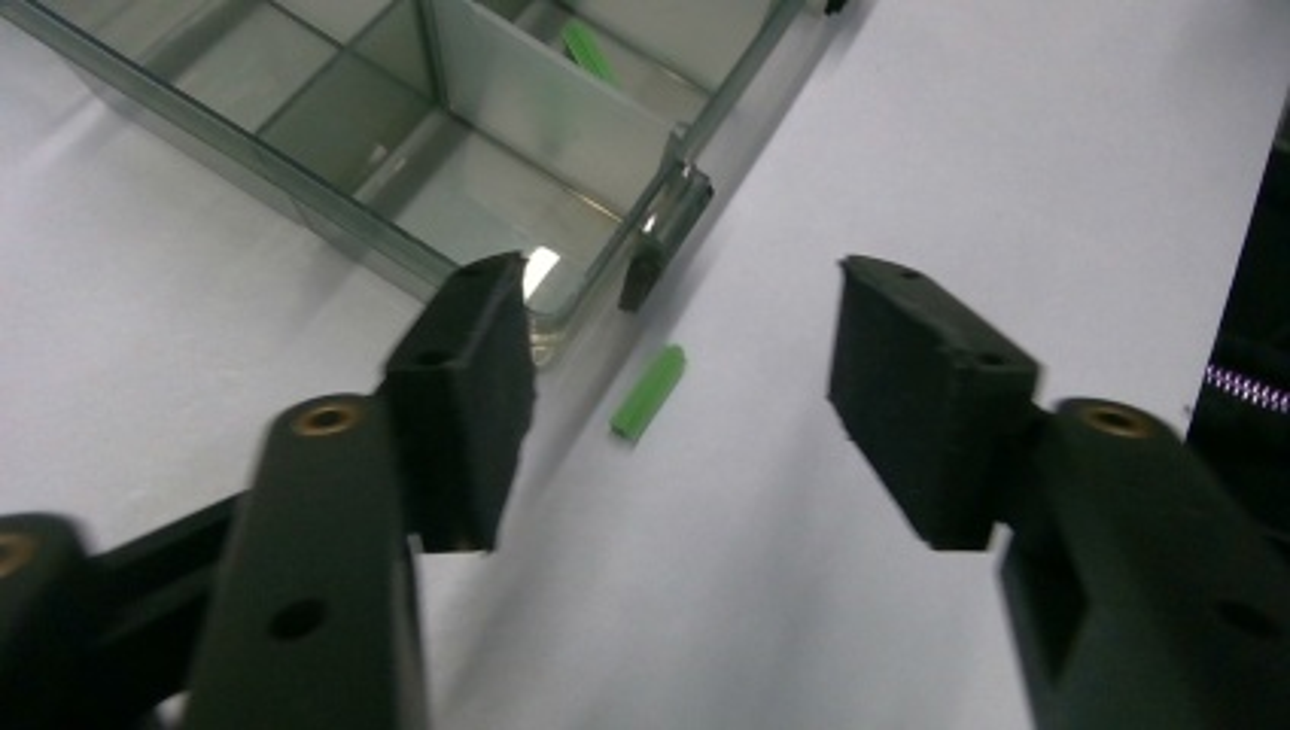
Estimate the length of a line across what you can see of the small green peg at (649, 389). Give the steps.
Real size ≈ 2.7 cm
Opposite edges: (618, 437), (680, 344)
Size in pixels = sqrt((680 - 618)^2 + (437 - 344)^2) = 112 px
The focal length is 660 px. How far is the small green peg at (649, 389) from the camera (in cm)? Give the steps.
Distance from the camera = focal length * real size / size in pixels = 660 * 2.7 / 112 = 15.9 cm
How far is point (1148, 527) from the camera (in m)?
0.061
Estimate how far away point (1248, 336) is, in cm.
20.5
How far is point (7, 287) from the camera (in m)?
0.141
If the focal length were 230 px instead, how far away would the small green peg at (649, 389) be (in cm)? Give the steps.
Distance from the camera = focal length * real size / size in pixels = 230 * 2.7 / 112 = 5.5 cm
